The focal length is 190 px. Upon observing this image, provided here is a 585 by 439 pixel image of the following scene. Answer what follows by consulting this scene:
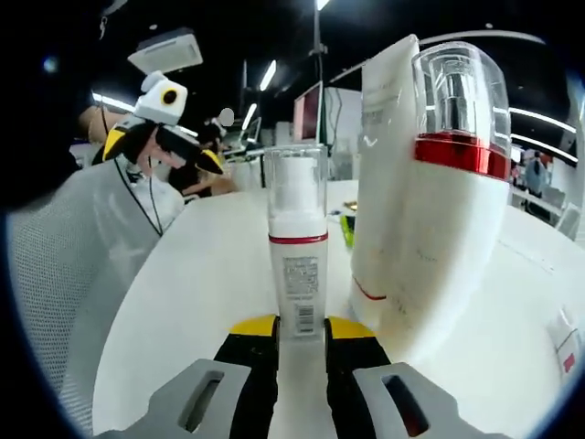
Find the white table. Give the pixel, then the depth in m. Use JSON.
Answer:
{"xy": [201, 274], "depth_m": 0.189}

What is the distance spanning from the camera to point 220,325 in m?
0.129

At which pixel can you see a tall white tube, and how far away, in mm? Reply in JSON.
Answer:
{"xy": [388, 165], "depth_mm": 85}

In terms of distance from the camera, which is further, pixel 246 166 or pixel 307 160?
pixel 246 166

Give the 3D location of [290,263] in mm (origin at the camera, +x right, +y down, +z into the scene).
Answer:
(-6, 17, 89)

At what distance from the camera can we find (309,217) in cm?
8.2

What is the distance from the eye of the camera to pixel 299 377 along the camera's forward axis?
0.305ft

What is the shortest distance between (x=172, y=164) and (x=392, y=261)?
1.057 feet

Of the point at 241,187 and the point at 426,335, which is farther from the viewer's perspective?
the point at 241,187

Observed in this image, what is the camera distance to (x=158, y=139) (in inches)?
8.36

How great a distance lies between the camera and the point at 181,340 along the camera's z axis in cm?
10.8

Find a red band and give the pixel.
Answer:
(462,155)

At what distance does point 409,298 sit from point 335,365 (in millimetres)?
43

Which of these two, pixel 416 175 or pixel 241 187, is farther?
pixel 241 187

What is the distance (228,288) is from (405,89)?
205 mm

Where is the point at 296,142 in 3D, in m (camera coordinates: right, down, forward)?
(-0.033, -0.394, 0.836)

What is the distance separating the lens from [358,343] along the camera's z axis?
0.075 meters

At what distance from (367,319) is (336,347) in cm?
5.5

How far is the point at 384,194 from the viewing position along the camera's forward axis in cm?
9.1

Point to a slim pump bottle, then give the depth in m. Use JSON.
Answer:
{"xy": [297, 247], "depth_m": 0.085}

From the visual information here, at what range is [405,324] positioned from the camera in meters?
0.074
